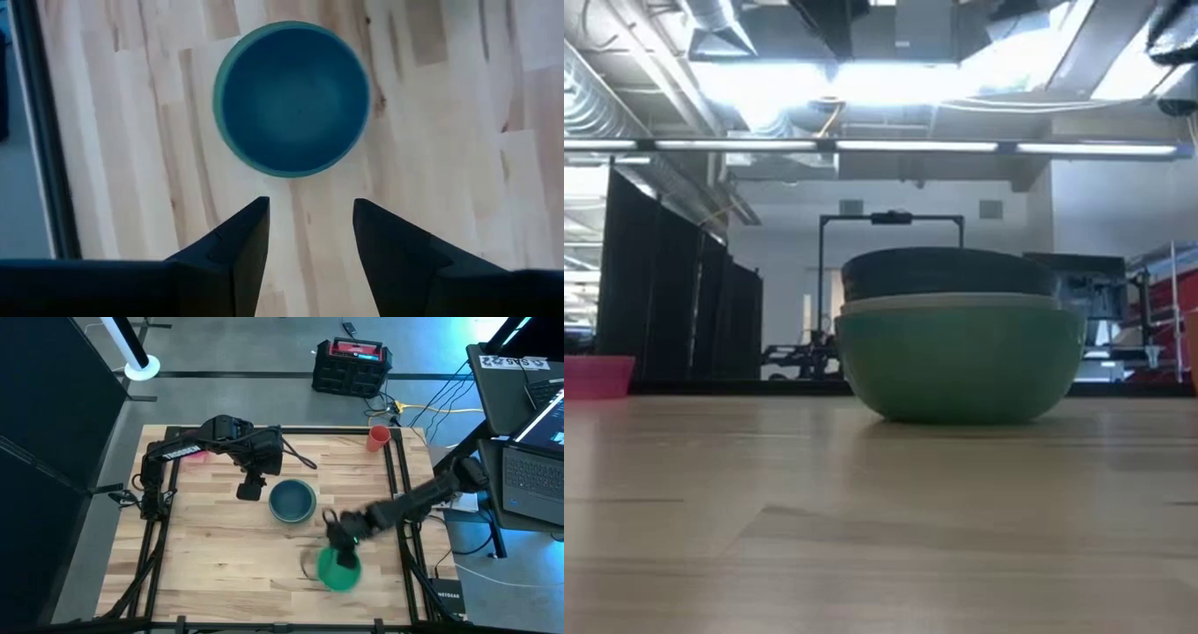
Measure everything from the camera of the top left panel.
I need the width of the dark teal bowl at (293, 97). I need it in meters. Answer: Approx. 0.164 meters.
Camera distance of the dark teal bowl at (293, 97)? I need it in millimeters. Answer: Approx. 345 millimeters.
